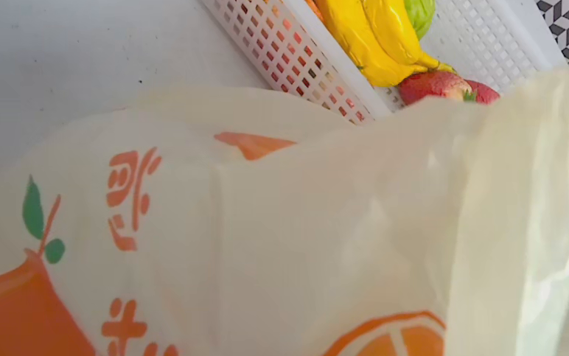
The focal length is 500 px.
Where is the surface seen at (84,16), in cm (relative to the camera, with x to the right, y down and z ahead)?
(-12.2, -10.0, 37.8)

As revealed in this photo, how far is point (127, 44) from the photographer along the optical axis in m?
0.382

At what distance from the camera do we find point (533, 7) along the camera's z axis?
73.3cm

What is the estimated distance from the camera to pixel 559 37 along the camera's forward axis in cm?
77.5

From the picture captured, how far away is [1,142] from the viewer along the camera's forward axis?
1.067 ft

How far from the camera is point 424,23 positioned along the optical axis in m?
0.463

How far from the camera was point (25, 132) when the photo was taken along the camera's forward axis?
333 millimetres

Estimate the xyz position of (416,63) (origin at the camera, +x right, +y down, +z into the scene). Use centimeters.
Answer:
(12.6, -10.0, 45.2)

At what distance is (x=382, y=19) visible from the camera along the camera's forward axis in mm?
418

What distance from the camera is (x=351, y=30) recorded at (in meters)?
0.423

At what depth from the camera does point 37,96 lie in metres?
0.343
